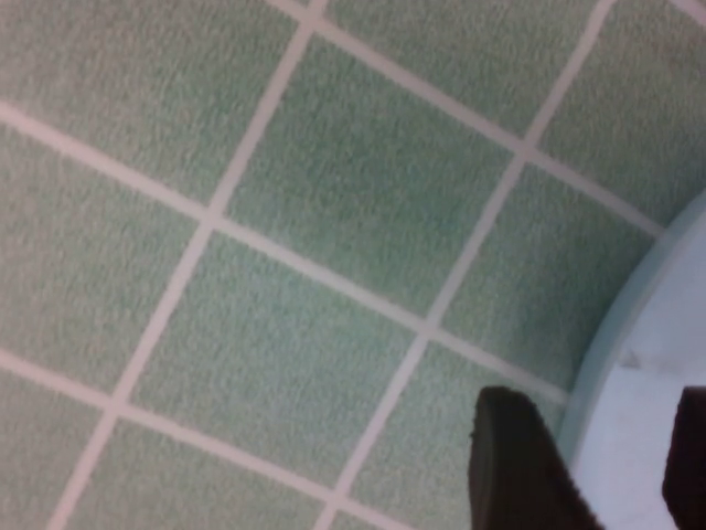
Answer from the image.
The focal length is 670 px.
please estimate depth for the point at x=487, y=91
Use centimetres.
13.8cm
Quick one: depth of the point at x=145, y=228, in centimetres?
13.2cm
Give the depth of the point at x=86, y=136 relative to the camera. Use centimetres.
12.8cm
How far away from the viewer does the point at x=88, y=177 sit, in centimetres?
13.0cm
